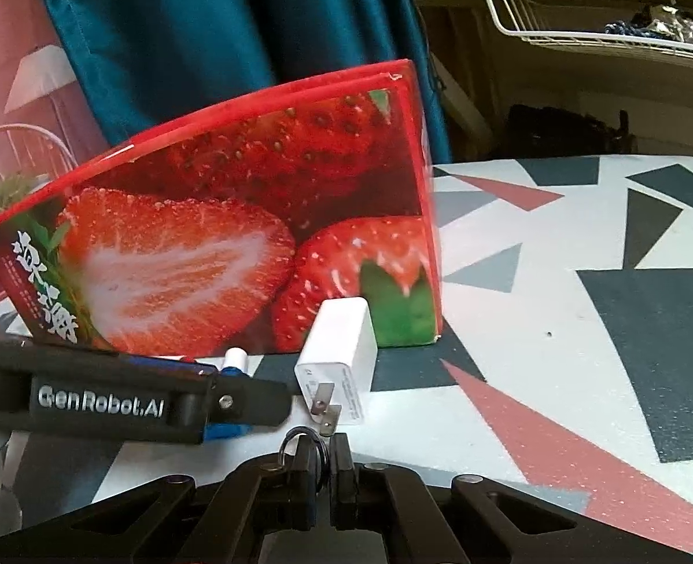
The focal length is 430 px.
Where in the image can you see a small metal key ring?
(305, 446)

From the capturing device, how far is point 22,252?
0.744 feet

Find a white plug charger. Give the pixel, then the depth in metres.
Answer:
(343, 347), 0.170 metres

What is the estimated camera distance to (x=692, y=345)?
0.163m

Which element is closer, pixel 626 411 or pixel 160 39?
pixel 626 411

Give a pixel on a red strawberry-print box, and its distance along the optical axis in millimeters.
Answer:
[227, 220], 193 millimeters

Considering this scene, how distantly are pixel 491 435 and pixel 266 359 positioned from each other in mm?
128

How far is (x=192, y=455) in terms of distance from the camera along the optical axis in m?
0.181

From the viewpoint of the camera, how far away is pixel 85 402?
0.291 feet

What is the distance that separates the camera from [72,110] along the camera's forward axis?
0.813 m

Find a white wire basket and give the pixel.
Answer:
[626,29]

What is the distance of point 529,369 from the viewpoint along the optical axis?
18.1 centimetres

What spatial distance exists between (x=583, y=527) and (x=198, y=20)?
523 mm

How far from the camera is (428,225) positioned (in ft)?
0.602

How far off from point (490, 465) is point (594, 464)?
1.62 inches

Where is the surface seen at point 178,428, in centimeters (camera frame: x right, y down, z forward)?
(-4.7, 4.0, 10.8)

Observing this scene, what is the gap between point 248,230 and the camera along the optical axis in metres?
0.194

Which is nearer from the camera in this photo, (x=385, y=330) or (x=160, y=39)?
(x=385, y=330)

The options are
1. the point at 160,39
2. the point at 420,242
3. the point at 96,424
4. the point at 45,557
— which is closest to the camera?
the point at 45,557

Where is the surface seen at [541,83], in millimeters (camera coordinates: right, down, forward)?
(454, -477, 863)
